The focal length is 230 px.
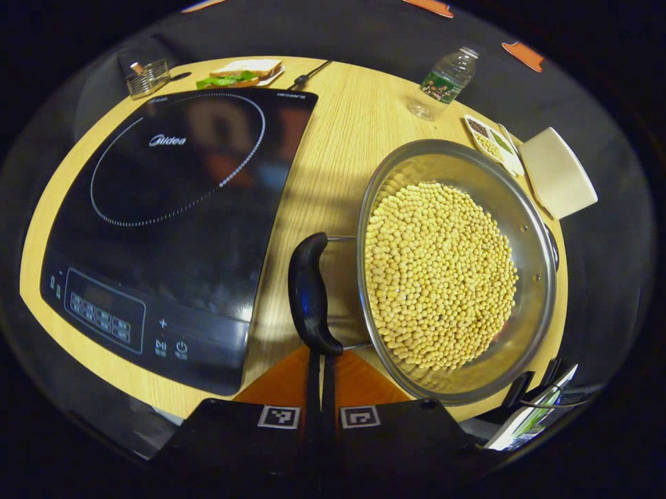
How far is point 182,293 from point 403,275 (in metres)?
0.196

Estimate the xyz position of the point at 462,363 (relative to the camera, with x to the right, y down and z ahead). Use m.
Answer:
(0.151, 0.146, 0.187)

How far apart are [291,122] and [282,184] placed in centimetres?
9.7

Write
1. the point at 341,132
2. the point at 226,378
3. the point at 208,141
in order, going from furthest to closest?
1. the point at 341,132
2. the point at 208,141
3. the point at 226,378

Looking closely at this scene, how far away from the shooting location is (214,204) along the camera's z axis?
6.27 inches

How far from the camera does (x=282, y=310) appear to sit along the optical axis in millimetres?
185

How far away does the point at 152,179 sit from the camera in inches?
5.88

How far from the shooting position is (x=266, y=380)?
83 millimetres

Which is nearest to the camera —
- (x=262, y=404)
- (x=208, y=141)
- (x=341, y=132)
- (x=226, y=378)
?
(x=262, y=404)

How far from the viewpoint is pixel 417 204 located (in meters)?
0.232

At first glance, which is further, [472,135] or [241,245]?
[472,135]

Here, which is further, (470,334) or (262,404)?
(470,334)

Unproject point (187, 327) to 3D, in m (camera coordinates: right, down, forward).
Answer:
(-0.108, 0.067, 0.129)

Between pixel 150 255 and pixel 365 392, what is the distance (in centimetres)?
18.5

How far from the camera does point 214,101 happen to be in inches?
7.51

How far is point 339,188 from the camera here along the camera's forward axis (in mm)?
239

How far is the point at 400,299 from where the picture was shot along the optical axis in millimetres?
198

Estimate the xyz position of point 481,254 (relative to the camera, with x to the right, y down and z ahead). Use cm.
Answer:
(19.3, 0.7, 23.9)

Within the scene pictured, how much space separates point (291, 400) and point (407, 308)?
15.8 cm

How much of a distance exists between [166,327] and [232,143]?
20.0cm

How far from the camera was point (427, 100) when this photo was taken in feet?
0.988

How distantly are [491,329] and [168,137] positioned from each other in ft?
1.545

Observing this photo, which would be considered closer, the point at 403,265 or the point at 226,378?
the point at 226,378
